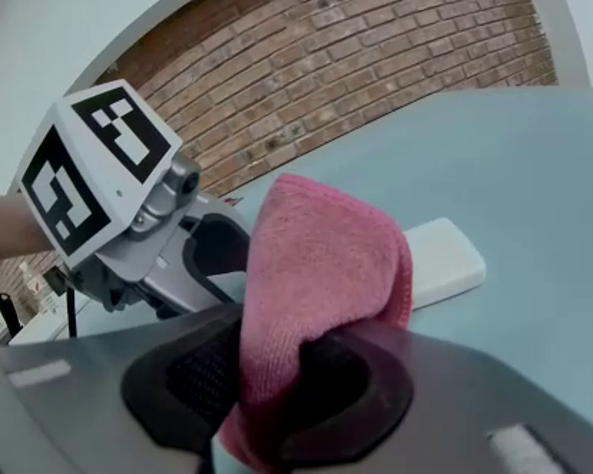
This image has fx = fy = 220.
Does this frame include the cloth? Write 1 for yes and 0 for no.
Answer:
1
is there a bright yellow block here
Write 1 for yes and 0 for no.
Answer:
0
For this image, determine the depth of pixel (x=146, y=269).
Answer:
99 millimetres
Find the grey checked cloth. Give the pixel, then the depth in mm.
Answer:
I can't find the grey checked cloth in this picture.
